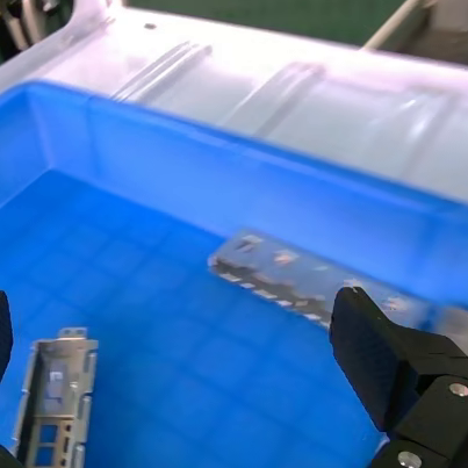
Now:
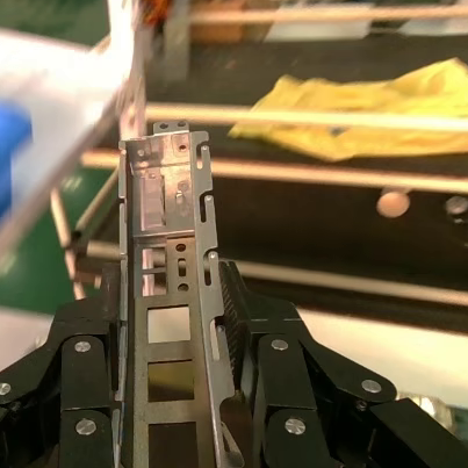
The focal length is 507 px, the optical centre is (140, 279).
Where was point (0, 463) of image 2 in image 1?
on the gripper
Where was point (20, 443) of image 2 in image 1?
on the gripper
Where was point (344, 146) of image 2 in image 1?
out of view
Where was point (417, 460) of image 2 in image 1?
on the gripper
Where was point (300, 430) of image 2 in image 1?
on the gripper
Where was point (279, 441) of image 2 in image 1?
on the gripper
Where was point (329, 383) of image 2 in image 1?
on the gripper
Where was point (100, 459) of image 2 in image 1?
on the gripper
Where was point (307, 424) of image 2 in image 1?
on the gripper
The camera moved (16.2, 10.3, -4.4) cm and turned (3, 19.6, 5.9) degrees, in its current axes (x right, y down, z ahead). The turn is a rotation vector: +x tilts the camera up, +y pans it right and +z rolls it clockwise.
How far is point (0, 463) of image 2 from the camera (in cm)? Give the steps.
Match in image 1: it moves with the camera, so can't triangulate
Depth by eye ≈ 9.8 cm
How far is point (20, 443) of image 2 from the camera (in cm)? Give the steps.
Match in image 1: it moves with the camera, so can't triangulate
Depth by eye ≈ 10.5 cm
